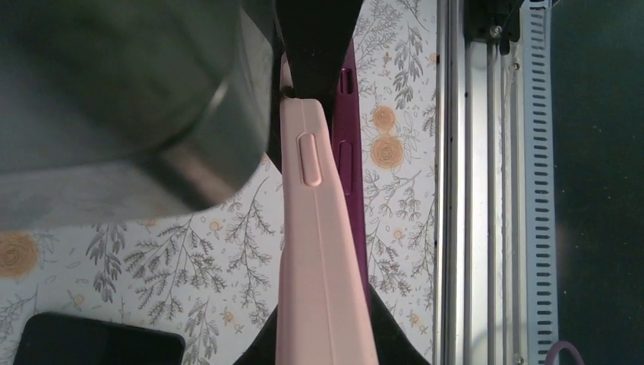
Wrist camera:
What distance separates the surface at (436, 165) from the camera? about 15.4 inches
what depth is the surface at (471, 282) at about 14.9 inches
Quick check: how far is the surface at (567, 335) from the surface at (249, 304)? about 14.7 inches
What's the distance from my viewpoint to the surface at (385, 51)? about 15.6 inches
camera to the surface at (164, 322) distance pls about 13.1 inches
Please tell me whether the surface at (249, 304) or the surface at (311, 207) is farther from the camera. the surface at (249, 304)
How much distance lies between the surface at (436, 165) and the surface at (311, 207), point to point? about 14.1 inches
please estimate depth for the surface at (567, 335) about 15.1 inches
